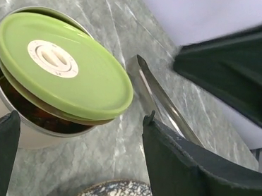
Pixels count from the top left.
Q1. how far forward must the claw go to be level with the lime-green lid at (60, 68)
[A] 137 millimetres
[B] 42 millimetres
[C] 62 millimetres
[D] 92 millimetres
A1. C

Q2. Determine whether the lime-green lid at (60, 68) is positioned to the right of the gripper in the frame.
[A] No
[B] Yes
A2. A

